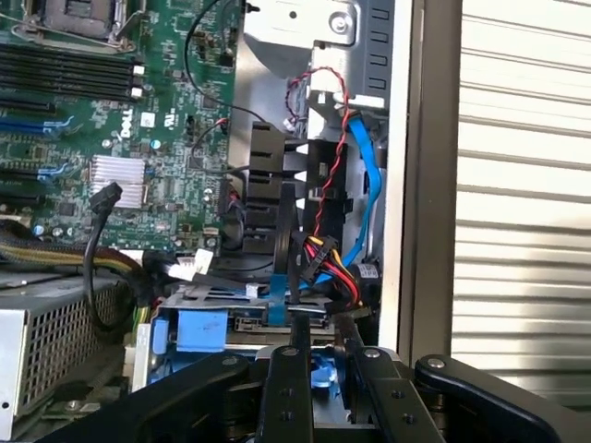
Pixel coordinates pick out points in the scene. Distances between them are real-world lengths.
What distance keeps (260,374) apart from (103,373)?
18.6 centimetres

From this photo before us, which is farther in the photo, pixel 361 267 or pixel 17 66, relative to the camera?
pixel 17 66

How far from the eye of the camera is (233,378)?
0.315 ft

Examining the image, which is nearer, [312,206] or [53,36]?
[312,206]

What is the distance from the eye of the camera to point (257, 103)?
1.186 ft

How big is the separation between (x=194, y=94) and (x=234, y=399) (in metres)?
0.311

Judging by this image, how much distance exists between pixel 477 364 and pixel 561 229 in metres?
0.192

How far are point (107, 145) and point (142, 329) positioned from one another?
0.671 feet

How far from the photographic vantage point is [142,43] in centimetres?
33.9

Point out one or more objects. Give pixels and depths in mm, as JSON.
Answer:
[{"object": "disk", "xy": [324, 373], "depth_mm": 226}]

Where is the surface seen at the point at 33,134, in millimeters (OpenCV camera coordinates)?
(-231, -81, 318)

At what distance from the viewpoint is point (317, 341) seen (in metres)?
0.212

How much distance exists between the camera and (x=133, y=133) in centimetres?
33.3

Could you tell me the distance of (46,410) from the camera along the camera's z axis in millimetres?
199

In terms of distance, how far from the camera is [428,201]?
0.682ft

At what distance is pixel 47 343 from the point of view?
0.647 feet

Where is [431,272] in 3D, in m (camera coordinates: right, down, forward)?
(0.077, 0.027, 0.206)

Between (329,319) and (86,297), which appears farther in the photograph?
(86,297)
